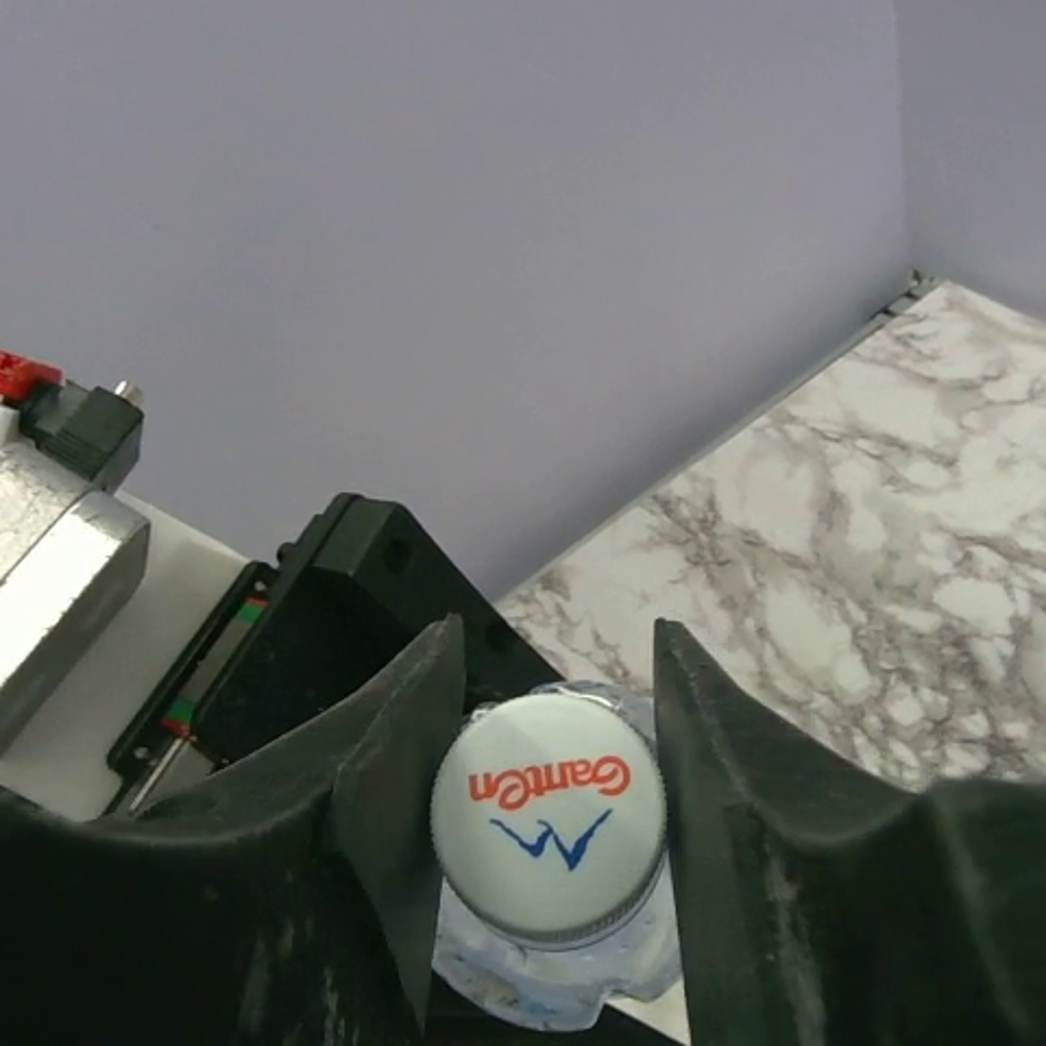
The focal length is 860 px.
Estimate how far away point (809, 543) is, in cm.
68.6
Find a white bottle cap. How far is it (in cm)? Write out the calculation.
Pixel: (548, 789)
Edge pixels: (548, 694), (548, 944)
Span in pixels = 944 - 694 = 250 px
Actual span ≈ 3.0 cm
Depth = focal length * actual span / span in pixels = 860 * 3.0 / 250 = 10.3 cm
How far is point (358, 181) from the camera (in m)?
0.527
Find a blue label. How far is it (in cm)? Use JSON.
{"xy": [548, 837], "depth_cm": 10.6}
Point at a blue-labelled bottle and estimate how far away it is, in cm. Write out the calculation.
Pixel: (556, 920)
Edge pixels: (443, 868), (662, 848)
Span in pixels = sqrt((662 - 443)^2 + (868 - 848)^2) = 220 px
Actual span ≈ 2.7 cm
Depth = focal length * actual span / span in pixels = 860 * 2.7 / 220 = 10.6 cm
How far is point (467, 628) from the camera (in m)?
0.194
